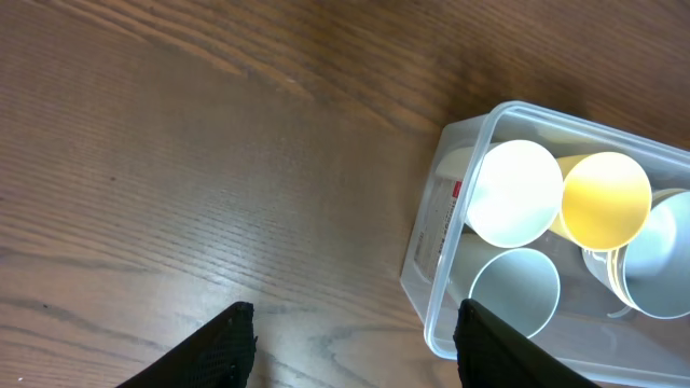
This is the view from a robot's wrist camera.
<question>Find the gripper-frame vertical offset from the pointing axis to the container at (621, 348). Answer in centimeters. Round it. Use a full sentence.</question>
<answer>The gripper's vertical error to the container at (621, 348), expressed in its own frame, is 23 cm down.</answer>
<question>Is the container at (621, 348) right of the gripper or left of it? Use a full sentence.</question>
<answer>To reach the container at (621, 348), the hand has to go right.</answer>
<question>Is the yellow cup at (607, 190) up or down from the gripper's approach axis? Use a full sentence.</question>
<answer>In the gripper frame, pointing straight at the yellow cup at (607, 190) requires the gripper to move down.</answer>
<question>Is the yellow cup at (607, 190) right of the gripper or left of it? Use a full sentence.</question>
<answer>To reach the yellow cup at (607, 190), the hand has to go right.</answer>
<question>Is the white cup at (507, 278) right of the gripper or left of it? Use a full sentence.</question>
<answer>To reach the white cup at (507, 278), the hand has to go right.</answer>
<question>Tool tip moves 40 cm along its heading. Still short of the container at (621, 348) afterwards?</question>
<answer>Nope</answer>
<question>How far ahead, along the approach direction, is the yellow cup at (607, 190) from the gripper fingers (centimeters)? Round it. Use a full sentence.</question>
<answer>In the gripper's forward direction, the gap from the tips to the yellow cup at (607, 190) measures 18 cm.</answer>
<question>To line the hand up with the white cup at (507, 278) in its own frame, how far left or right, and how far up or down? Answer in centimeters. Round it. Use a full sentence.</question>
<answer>The alignment correction needed for the white cup at (507, 278) in the gripper's frame is 13 cm right and 12 cm down.</answer>
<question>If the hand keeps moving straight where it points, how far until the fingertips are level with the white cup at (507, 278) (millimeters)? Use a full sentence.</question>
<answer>For the fingertips to be even with the white cup at (507, 278), the arm must advance 161 mm.</answer>
